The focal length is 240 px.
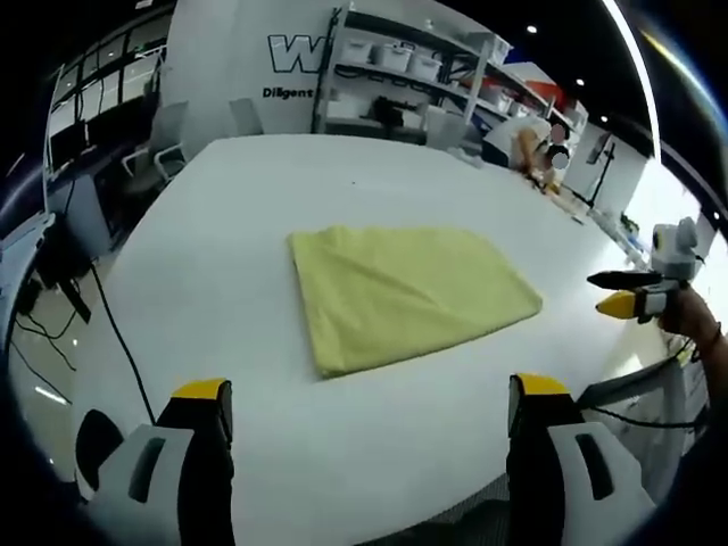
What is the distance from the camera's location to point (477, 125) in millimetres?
2789

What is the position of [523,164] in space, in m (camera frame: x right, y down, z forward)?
(1.162, -0.815, 1.414)

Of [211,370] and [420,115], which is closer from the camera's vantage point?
[211,370]

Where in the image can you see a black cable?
(118,334)

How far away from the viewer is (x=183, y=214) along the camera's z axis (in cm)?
34.7

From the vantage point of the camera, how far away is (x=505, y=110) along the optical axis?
2166mm

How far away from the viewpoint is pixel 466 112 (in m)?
2.00

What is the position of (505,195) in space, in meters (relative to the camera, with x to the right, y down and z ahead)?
(0.525, -0.299, 0.792)

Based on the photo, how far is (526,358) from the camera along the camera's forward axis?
0.828ft

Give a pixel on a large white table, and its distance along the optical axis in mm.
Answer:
(216,239), 313 mm

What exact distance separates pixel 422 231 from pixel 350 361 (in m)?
0.28

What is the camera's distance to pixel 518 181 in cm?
114.3

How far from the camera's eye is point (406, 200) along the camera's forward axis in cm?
52.0

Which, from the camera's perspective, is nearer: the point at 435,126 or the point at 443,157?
the point at 443,157

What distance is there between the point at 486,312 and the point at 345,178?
44.5 centimetres

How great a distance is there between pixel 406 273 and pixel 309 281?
0.431 feet

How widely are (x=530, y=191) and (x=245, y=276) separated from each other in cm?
134.2

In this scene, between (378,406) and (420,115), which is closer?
(378,406)

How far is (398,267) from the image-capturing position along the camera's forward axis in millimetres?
336
